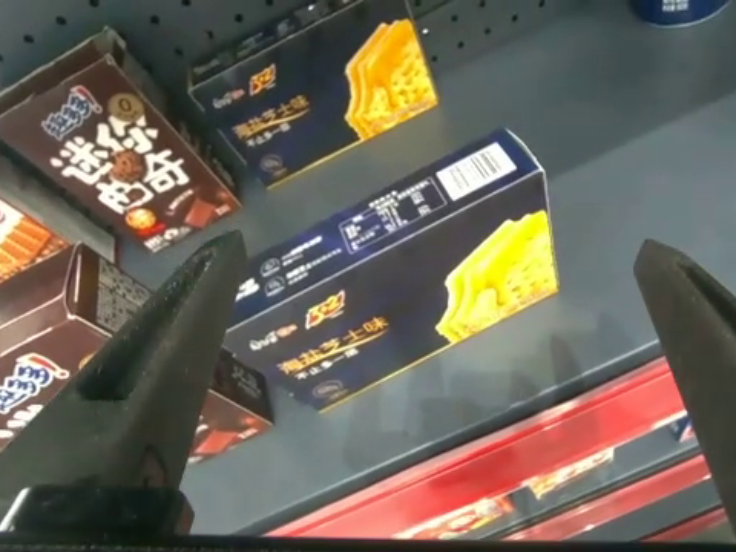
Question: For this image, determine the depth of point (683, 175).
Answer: 30.4 cm

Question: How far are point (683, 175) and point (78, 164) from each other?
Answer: 40.2 cm

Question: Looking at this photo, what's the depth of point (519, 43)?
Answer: 42.4 cm

